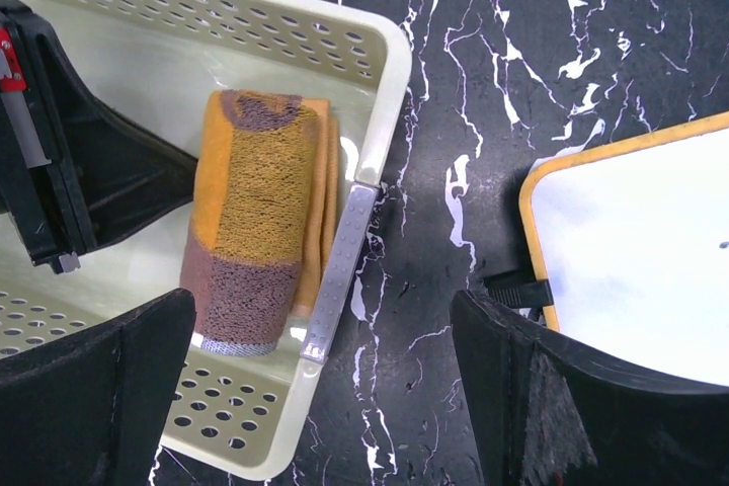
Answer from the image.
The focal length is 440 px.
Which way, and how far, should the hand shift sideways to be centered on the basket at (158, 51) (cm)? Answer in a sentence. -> Compared with the fingertips, the basket at (158, 51) sits off to the side by 10.6 cm to the left.
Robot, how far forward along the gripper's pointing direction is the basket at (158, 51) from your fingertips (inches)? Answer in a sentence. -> Looking down the gripper's axis, the fingertips are behind the basket at (158, 51) by 7.4 in.
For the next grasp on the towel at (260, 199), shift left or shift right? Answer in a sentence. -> The towel at (260, 199) is positioned to the gripper's left.
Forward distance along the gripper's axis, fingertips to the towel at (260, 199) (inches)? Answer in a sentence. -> To be level with the towel at (260, 199), the gripper must still advance 2.9 in.
